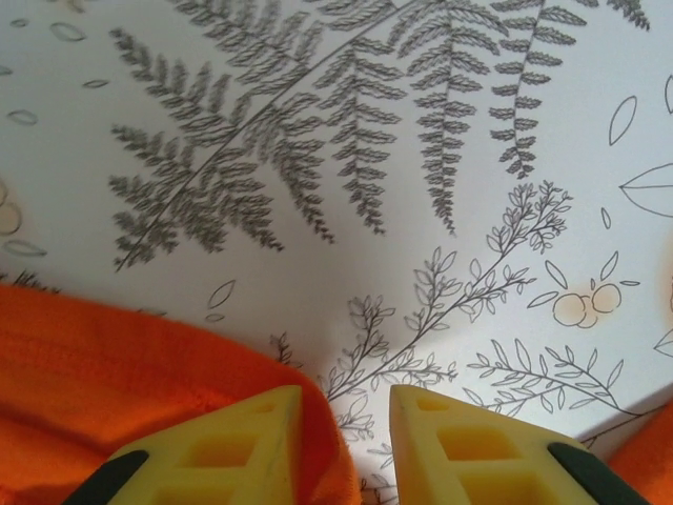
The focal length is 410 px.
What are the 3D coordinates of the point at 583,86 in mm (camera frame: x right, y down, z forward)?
(60, -41, 100)

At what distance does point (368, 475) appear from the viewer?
0.370ft

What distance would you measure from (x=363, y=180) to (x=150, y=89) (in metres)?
0.05

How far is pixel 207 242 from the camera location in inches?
3.94

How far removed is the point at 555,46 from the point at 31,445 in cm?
16.3

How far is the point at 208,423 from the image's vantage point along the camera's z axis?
72 millimetres

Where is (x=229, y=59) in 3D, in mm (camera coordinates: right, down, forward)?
(-25, -45, 94)

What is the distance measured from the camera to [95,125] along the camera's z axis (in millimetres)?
94

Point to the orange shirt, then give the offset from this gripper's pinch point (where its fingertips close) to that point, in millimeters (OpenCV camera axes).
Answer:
[117,368], offset (-58, -5, 9)

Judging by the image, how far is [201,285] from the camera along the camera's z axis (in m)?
0.10

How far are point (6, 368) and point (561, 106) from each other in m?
0.15

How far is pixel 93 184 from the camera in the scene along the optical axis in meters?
0.10

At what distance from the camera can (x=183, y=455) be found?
64 millimetres

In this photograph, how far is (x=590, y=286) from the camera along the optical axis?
10.8cm

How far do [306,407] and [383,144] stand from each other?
0.224 feet
